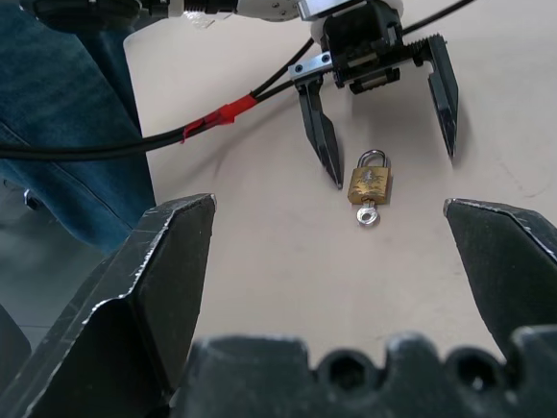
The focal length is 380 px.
| width of the brass padlock in scene | 2 cm. |
| depth to the brass padlock | 23 cm. |
